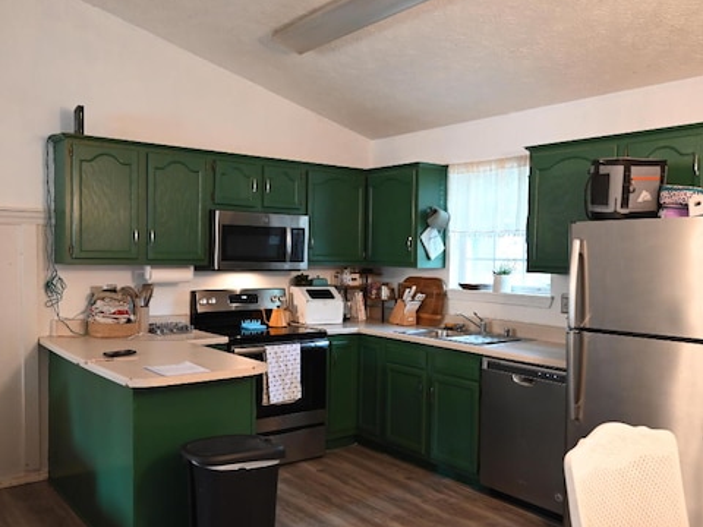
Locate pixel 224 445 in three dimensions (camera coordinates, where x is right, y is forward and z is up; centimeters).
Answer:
(-55, 268, -79)

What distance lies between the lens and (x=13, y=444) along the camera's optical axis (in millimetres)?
3841

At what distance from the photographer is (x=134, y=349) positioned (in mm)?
3433

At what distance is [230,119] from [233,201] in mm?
708

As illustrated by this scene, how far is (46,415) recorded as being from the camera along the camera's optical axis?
394 cm

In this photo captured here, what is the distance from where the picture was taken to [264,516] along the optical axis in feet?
8.74

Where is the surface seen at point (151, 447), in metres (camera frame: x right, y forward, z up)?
(-0.89, 2.76, -0.82)

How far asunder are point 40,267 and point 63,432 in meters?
1.03

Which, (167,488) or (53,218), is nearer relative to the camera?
(167,488)

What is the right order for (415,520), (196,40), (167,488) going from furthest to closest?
1. (196,40)
2. (415,520)
3. (167,488)

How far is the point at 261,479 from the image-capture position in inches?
104

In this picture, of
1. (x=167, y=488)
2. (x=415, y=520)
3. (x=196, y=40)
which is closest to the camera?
(x=167, y=488)

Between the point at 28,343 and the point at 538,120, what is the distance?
357 cm

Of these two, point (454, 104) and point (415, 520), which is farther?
point (454, 104)

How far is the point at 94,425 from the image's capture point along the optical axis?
314 centimetres

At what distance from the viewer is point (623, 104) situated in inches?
146

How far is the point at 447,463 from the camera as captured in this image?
13.0 feet

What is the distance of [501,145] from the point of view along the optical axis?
4401 mm

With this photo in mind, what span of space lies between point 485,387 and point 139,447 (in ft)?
6.50

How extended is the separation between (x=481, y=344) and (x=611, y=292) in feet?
3.59

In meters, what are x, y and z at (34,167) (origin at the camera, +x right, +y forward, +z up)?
(-1.96, 3.87, 0.59)

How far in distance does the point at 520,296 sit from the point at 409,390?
988 millimetres

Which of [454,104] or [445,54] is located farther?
[454,104]
